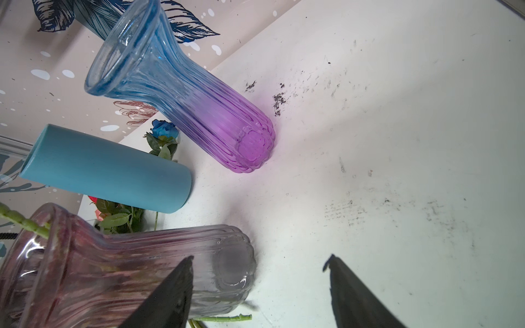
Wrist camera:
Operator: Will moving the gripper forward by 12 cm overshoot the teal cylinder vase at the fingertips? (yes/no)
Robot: No
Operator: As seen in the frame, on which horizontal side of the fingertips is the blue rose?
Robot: Left
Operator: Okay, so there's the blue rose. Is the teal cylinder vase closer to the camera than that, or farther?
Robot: Closer
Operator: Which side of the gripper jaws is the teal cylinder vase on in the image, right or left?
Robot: Left
